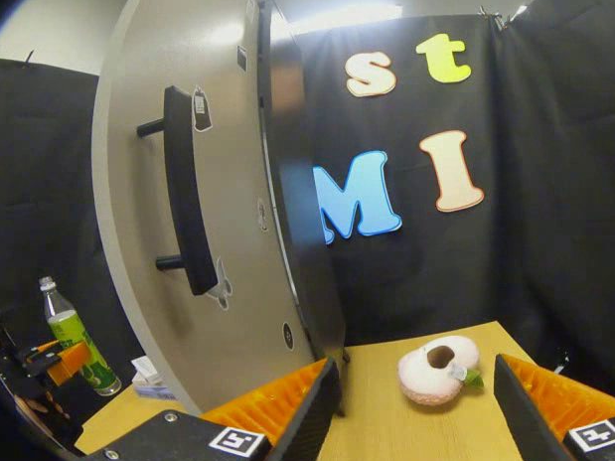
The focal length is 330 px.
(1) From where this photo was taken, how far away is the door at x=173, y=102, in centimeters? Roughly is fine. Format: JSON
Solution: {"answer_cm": 19}
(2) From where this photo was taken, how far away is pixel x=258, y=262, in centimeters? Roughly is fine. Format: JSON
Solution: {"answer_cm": 40}
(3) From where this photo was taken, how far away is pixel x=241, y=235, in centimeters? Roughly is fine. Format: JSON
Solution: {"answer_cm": 36}
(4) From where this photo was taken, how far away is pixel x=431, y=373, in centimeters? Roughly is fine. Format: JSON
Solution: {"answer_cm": 56}
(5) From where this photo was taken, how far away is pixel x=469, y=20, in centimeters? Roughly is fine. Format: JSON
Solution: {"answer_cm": 93}
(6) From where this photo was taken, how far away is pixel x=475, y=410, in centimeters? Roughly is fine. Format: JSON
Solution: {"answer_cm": 47}
